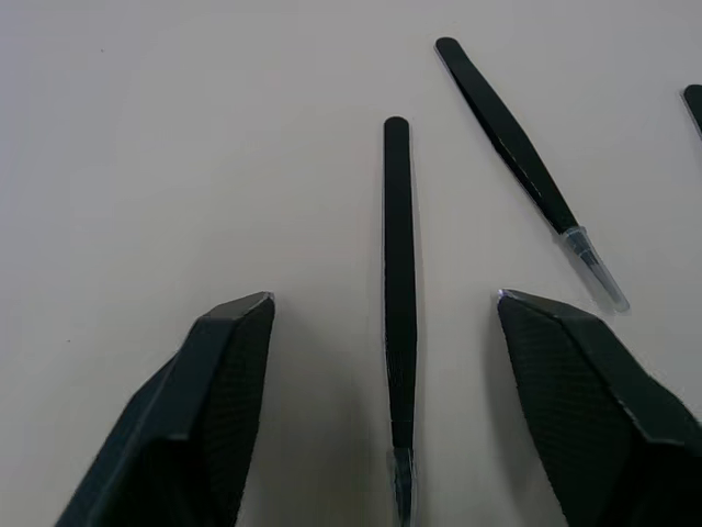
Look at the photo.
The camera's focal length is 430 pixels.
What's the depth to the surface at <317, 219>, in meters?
0.114m
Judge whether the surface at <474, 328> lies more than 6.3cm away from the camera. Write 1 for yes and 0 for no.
1
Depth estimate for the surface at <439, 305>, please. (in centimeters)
10.1cm
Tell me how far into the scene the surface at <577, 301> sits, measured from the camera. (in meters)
0.100m
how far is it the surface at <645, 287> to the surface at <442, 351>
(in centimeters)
5.1cm
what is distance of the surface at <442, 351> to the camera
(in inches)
3.8in
